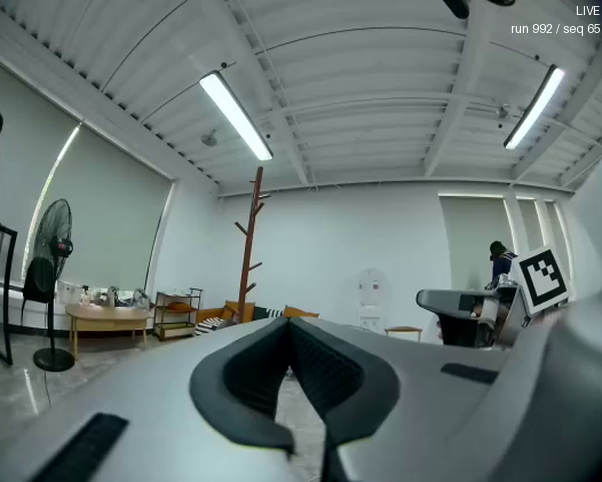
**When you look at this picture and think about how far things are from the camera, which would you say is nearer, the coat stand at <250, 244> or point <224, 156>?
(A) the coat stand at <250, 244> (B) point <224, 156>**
A

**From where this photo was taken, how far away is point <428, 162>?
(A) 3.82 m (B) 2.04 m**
B

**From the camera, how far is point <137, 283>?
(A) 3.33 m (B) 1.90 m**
B

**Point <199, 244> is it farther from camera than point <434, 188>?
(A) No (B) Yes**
B

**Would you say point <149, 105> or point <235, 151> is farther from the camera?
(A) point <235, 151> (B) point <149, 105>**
A

